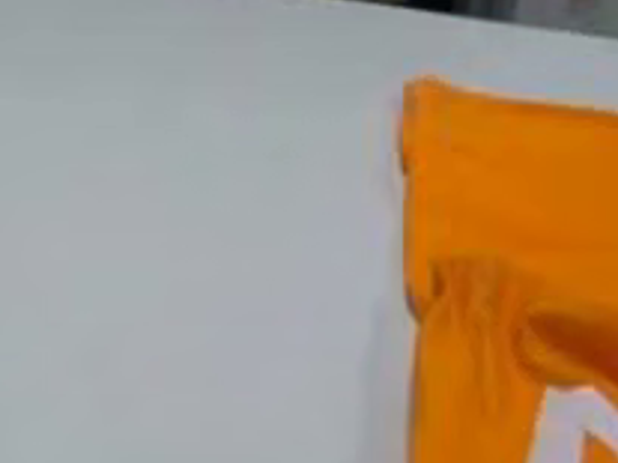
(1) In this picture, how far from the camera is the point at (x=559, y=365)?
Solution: 0.296 m
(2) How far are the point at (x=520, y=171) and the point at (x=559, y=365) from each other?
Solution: 0.136 m
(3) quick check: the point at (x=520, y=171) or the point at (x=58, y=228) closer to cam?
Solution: The point at (x=58, y=228)
